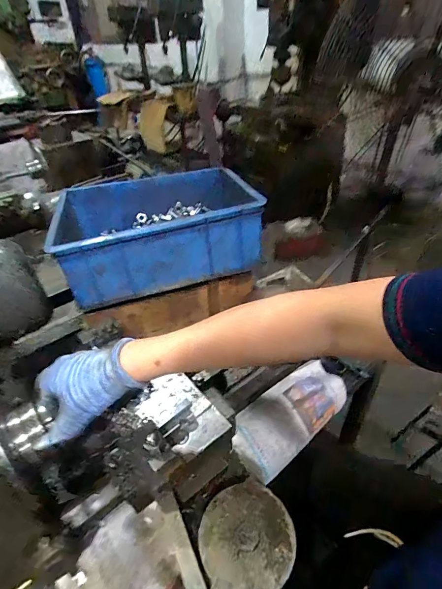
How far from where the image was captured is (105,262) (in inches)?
23.67

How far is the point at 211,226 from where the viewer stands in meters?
0.62

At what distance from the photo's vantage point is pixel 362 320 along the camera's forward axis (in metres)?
0.29

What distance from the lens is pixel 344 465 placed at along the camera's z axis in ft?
2.43

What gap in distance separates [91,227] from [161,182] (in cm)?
20.5

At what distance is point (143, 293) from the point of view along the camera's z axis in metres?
0.66

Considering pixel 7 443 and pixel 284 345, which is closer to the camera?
pixel 284 345

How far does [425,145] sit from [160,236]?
143.9 cm

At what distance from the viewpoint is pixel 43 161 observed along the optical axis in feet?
3.84

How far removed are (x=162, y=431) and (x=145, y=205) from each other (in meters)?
0.61

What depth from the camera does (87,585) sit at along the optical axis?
44.6 cm

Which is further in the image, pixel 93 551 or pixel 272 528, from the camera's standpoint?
pixel 93 551

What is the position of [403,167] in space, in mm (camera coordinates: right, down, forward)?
(910, -635, 1673)

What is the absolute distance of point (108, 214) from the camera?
83.1 cm

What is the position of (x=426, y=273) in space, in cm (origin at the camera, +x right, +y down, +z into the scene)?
(16.9, -1.7, 27.6)

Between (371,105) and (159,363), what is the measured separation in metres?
1.22

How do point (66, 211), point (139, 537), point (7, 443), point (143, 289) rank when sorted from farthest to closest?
1. point (66, 211)
2. point (143, 289)
3. point (139, 537)
4. point (7, 443)

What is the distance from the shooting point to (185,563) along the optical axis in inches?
13.02

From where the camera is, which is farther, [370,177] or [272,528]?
[370,177]

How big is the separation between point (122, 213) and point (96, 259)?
0.29 metres

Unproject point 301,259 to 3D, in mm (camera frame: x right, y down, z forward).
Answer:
(611, -262, 2528)

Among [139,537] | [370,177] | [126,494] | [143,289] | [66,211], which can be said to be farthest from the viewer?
[370,177]

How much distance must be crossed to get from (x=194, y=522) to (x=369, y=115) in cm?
131.6
